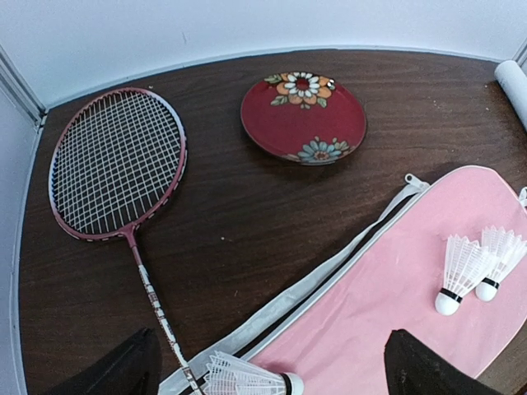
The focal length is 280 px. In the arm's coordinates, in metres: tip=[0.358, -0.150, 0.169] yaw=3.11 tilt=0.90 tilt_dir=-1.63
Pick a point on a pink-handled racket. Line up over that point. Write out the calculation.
Pink-handled racket: pixel (119, 160)
Spot straight below the gripper: (268, 343)
Error right in the picture ≈ -0.186 m
Error up in the picture ≈ 0.193 m
Picture right, in the arm's axes = (cos(yaw), sin(yaw)) = (cos(3.11), sin(3.11)) = (-1.000, 0.032)
Picture up, in the arm's axes = (-sin(yaw), cos(yaw)) = (-0.032, -1.000)
Move = error right × picture right + error up × picture up = -0.186 × (-1.000, 0.032) + 0.193 × (-0.032, -1.000) = (0.180, -0.199) m
Target = tip + move = (0.358, -0.150) + (0.180, -0.199) = (0.538, -0.349) m
Length of the move = √(0.180² + (-0.199)²) = 0.268 m
Lined up to begin with (within 0.02 m)? 0.268 ≥ 0.02, so no
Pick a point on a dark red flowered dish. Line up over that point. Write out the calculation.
Dark red flowered dish: pixel (300, 115)
Spot straight below the gripper: (268, 343)
Error right in the picture ≈ 0.038 m
Error up in the picture ≈ 0.262 m
Picture right, in the arm's axes = (cos(yaw), sin(yaw)) = (cos(3.11), sin(3.11)) = (-1.000, 0.032)
Picture up, in the arm's axes = (-sin(yaw), cos(yaw)) = (-0.032, -1.000)
Move = error right × picture right + error up × picture up = 0.038 × (-1.000, 0.032) + 0.262 × (-0.032, -1.000) = (-0.046, -0.261) m
Target = tip + move = (0.358, -0.150) + (-0.046, -0.261) = (0.312, -0.411) m
Length of the move = √((-0.046)² + (-0.261)²) = 0.265 m
Lined up to begin with (within 0.02 m)? 0.265 ≥ 0.02, so no
